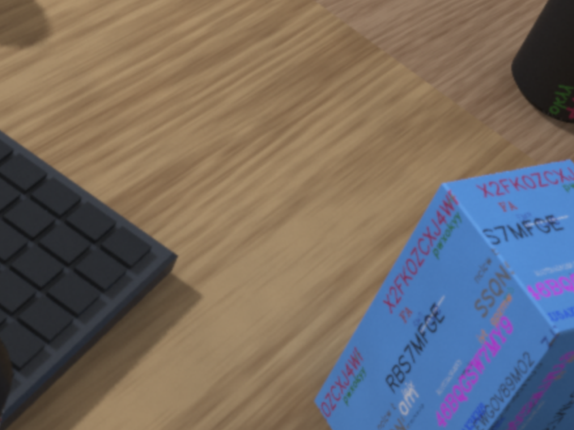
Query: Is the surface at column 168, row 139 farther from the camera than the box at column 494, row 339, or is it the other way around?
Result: The surface at column 168, row 139.
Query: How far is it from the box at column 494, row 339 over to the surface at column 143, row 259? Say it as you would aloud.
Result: Seventeen centimetres.
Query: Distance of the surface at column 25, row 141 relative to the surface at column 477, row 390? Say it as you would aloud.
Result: Twenty-five centimetres.
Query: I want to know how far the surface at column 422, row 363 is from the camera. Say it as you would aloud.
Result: Fifty-three centimetres.
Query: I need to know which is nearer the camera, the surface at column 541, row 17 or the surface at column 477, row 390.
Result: The surface at column 477, row 390.
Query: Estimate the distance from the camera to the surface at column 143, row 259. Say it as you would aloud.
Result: Fifty-nine centimetres.
